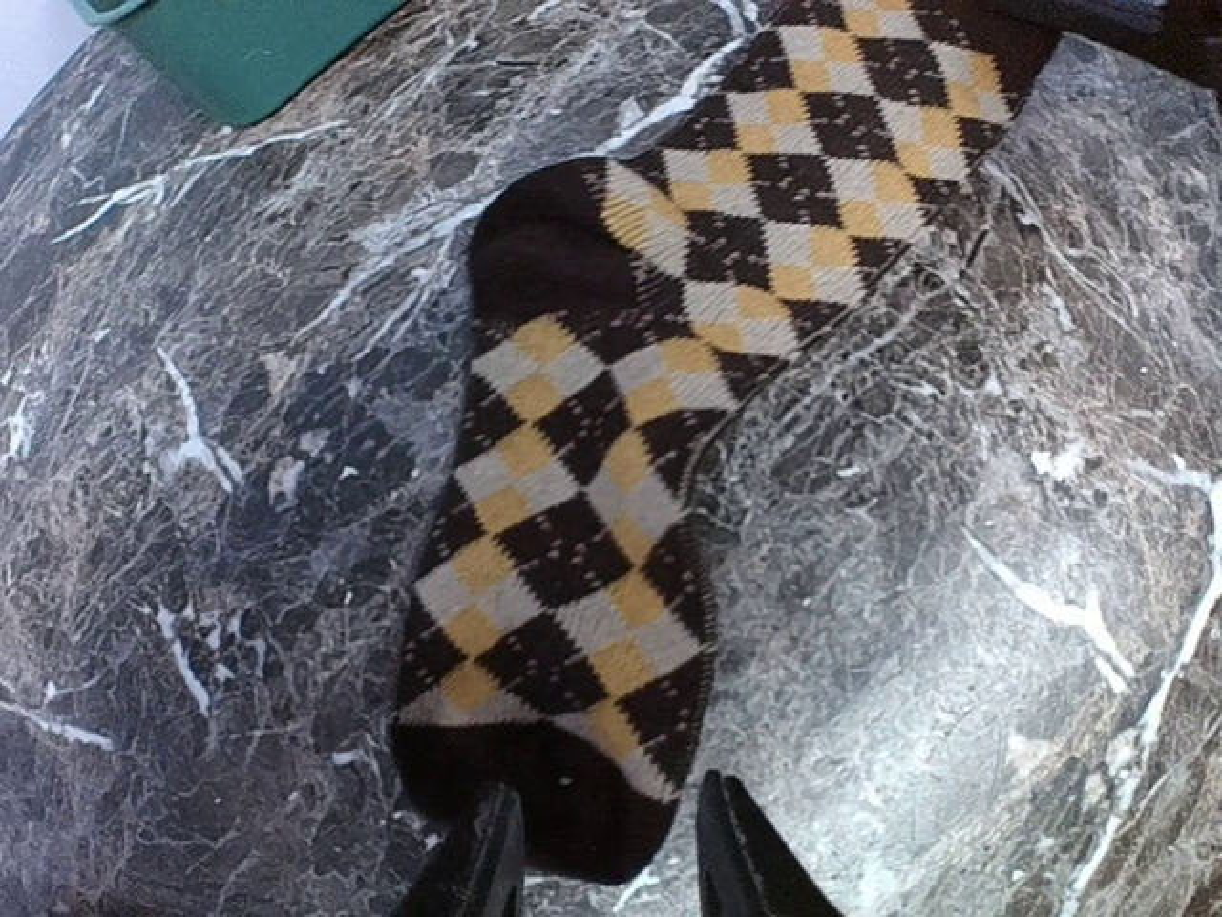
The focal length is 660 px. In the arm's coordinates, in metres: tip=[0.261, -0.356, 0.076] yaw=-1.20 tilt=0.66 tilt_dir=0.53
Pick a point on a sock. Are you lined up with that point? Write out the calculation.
Sock: pixel (652, 285)
Where the gripper would land if lowered vertically: (635, 737)
Offset right in the image ≈ 0.007 m
Offset up in the image ≈ 0.111 m
Image right, in the arm's axes = (cos(yaw), sin(yaw)) = (cos(-1.20), sin(-1.20)) = (0.362, -0.932)
Image up, in the arm's axes = (-sin(yaw), cos(yaw)) = (0.932, 0.362)
Move = offset right * image right + offset up * image up = 0.007 * (0.362, -0.932) + 0.111 * (0.932, 0.362) = (0.106, 0.034) m
Goal = tip + move = (0.261, -0.356) + (0.106, 0.034) = (0.367, -0.322) m
Length of the move = sqrt(0.106^2 + 0.034^2) = 0.111 m
Lined up (within 0.02 m)? 0.111 >= 0.02, so no
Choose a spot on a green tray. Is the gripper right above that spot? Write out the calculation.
Green tray: pixel (239, 56)
Where the gripper would land if lowered vertically: (635, 737)
Offset right in the image ≈ -0.129 m
Offset up in the image ≈ 0.211 m
Image right, in the arm's axes = (cos(yaw), sin(yaw)) = (cos(-1.20), sin(-1.20)) = (0.362, -0.932)
Image up, in the arm's axes = (-sin(yaw), cos(yaw)) = (0.932, 0.362)
Move = offset right * image right + offset up * image up = -0.129 * (0.362, -0.932) + 0.211 * (0.932, 0.362) = (0.150, 0.197) m
Goal = tip + move = (0.261, -0.356) + (0.150, 0.197) = (0.411, -0.159) m
Length of the move = sqrt(0.150^2 + 0.197^2) = 0.248 m
Lined up (within 0.02 m)? 0.248 >= 0.02, so no
